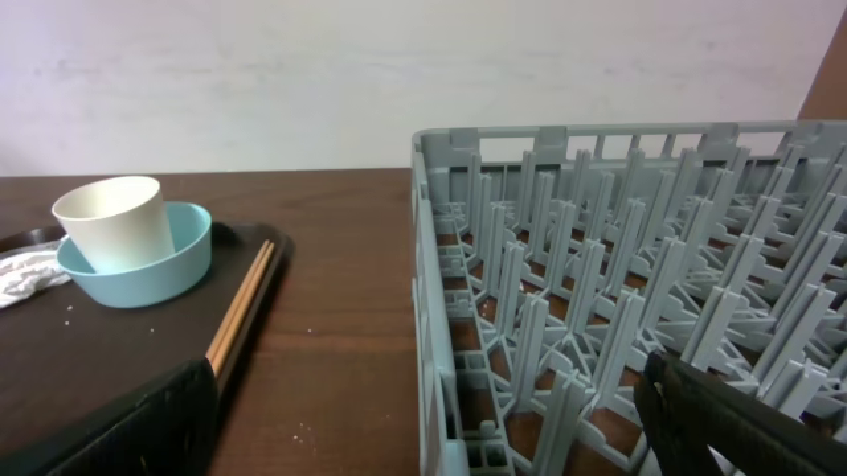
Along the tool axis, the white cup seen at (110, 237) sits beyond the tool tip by 22 centimetres.
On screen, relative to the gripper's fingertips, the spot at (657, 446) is lower.
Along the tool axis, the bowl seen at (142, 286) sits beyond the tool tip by 22 centimetres.
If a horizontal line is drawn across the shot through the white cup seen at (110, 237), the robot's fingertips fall below it.
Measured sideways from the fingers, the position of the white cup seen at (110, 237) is 24 centimetres to the left.
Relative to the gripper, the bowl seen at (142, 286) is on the left.
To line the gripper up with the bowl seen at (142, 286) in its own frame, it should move 23 centimetres to the left and 11 centimetres down.
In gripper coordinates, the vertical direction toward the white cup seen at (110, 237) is down.
